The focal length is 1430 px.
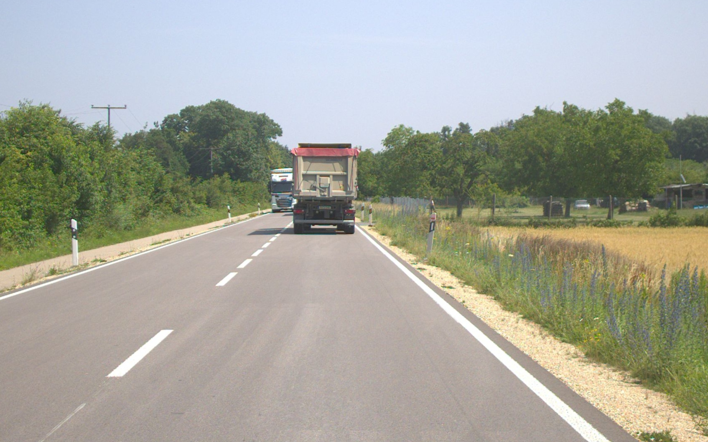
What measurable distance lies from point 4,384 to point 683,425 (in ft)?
18.0

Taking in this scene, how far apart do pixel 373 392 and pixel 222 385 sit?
125cm

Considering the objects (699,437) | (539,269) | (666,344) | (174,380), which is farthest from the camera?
(539,269)

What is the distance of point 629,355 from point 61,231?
3963cm

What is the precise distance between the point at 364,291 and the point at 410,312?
163 inches

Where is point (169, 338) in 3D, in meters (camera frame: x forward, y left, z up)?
(15.10, 1.94, -1.23)

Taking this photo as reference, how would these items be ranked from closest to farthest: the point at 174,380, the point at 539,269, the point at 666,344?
the point at 174,380 < the point at 666,344 < the point at 539,269

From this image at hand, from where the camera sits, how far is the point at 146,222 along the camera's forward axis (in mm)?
70237

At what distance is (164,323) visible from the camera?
17.0 m

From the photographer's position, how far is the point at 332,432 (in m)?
9.25

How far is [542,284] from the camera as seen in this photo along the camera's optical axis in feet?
67.7

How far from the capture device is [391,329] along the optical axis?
644 inches

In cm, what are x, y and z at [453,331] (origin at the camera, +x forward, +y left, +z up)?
(1613, -112, -124)

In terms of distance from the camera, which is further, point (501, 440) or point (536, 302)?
point (536, 302)

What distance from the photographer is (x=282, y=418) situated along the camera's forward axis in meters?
9.79

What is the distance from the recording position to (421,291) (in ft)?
74.7

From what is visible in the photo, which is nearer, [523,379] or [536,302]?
[523,379]

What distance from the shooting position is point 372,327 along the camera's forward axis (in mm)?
16646

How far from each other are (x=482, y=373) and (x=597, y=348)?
2480mm

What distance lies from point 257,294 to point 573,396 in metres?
11.2

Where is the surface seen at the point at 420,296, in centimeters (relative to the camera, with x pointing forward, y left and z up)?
(2177, -101, -114)

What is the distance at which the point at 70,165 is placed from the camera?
55.1 m

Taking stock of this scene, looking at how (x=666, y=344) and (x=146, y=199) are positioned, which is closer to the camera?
(x=666, y=344)
